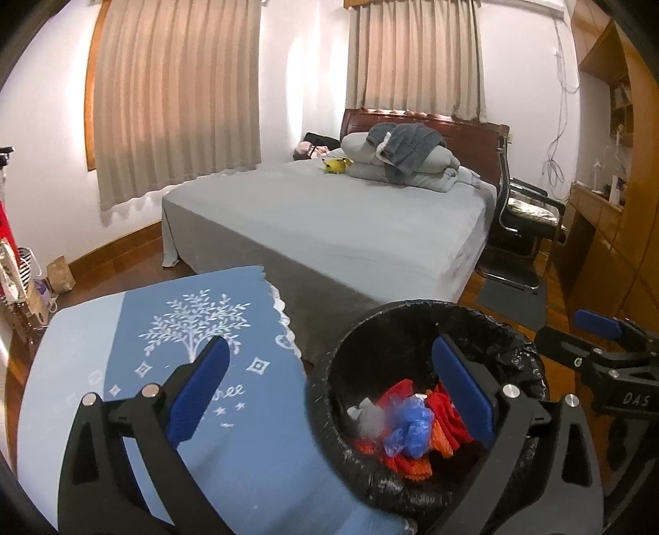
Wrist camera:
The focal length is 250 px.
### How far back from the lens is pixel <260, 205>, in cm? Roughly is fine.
about 104 cm

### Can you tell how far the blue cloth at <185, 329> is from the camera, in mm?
about 361 mm

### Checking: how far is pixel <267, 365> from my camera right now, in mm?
about 319 mm

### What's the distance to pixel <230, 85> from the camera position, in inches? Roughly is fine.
about 69 in

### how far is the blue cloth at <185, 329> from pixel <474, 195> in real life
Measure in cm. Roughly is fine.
about 167 cm

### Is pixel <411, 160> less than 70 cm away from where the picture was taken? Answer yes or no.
no

